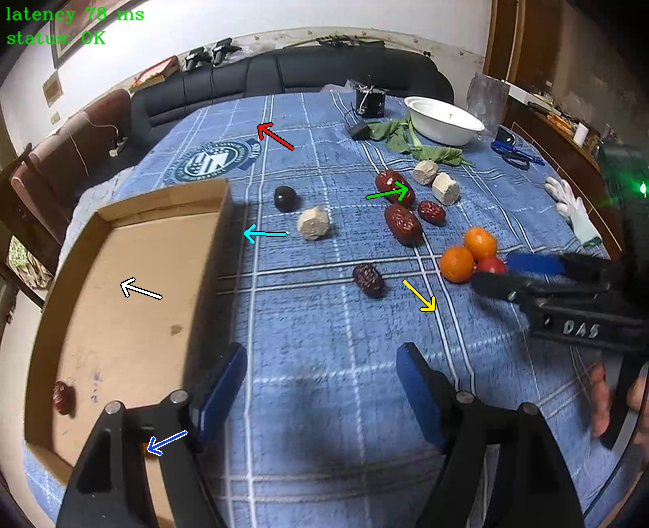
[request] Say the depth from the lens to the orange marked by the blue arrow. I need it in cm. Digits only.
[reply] 11.1
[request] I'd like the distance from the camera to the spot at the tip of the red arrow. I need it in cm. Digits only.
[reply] 37.3
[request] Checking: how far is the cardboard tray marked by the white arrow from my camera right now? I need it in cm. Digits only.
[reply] 18.7
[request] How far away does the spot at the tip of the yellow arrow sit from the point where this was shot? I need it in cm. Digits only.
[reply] 17.6
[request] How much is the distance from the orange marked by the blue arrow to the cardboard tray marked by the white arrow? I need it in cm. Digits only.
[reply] 15.5
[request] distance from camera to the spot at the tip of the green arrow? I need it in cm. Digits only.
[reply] 22.8
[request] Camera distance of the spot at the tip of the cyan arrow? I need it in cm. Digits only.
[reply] 22.3
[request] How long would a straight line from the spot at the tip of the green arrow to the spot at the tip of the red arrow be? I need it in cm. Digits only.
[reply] 30.2
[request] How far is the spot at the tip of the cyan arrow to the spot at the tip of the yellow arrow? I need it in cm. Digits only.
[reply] 17.5
